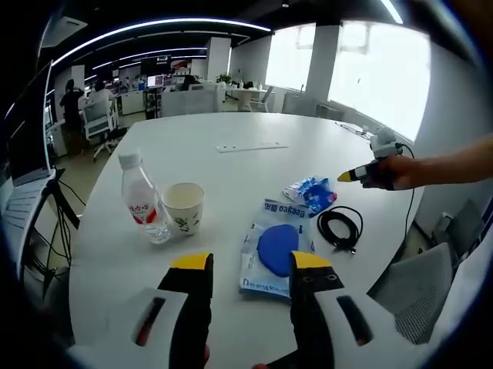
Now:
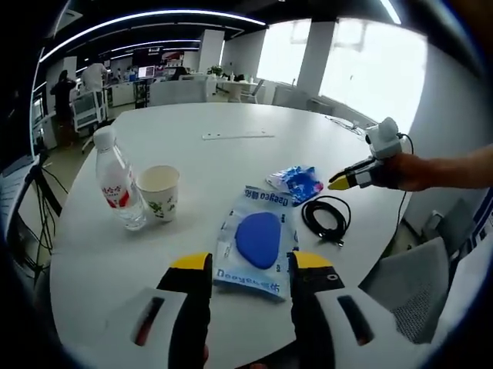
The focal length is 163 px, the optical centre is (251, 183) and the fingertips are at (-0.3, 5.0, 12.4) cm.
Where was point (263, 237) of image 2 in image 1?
[282, 248]
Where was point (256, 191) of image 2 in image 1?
[274, 204]
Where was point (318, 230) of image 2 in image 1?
[333, 239]
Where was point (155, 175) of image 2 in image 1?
[180, 193]
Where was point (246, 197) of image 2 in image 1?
[265, 210]
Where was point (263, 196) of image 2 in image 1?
[282, 209]
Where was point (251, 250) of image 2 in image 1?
[272, 260]
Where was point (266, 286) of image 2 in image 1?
[286, 292]
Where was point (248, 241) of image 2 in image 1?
[269, 251]
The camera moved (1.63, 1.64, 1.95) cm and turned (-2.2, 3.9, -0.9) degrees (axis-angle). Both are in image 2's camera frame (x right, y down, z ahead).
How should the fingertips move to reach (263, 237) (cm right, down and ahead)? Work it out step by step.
In image 1: (282, 248)
Lens distortion: small
With the camera's turn undone = (282, 248) rotated by (2.2, -3.9, 0.9) degrees = (269, 241)
Parallax in x = 269 - 263 = 6 px, too small to triangulate
Depth ≈ 25.5 cm
Right of the camera ≈ 1.9 cm
Down from the camera ≈ 8.9 cm
From the fingertips = (right, down, depth) - fingertips = (1.9, 8.9, 25.5) - (-0.3, 5.0, 12.4) = (2.2, 3.9, 13.1) cm
Between the fingers? no
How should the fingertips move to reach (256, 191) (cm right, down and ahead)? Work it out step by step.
In image 1: (274, 204)
Lens distortion: small
With the camera's turn undone = (274, 204) rotated by (2.2, -3.9, 0.9) degrees = (262, 198)
Parallax in y = 198 - 191 = 7 px, too small to triangulate
Depth ≈ 33.0 cm
Right of the camera = (x - centre x) × depth / focal length = (256 - 251) × 33.0 / 163 = 1.0 cm
Down from the camera = (y - centre y) × depth / focal length = (191 - 183) × 33.0 / 163 = 1.6 cm
From the fingertips = (right, down, depth) - fingertips = (1.0, 1.6, 33.0) - (-0.3, 5.0, 12.4) = (1.3, -3.4, 20.6) cm
Between the fingers? no
